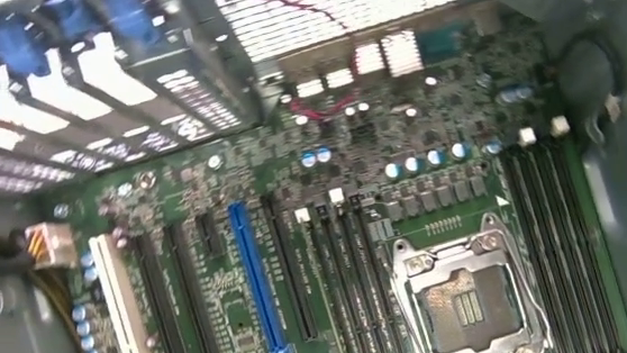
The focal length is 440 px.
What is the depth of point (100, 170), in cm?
26.3
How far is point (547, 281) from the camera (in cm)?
26.5
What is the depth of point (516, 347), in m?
0.26
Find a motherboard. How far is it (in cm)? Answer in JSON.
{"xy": [412, 227], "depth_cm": 26.9}
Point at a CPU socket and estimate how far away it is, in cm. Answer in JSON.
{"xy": [470, 308], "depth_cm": 26.6}
